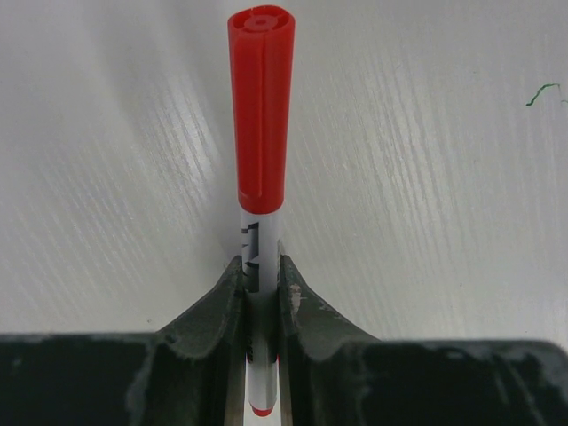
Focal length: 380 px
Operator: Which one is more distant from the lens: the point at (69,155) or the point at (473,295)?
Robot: The point at (473,295).
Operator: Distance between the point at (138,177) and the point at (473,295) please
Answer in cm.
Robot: 13.8 centimetres.
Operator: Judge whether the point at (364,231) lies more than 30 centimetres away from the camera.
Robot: Nope.
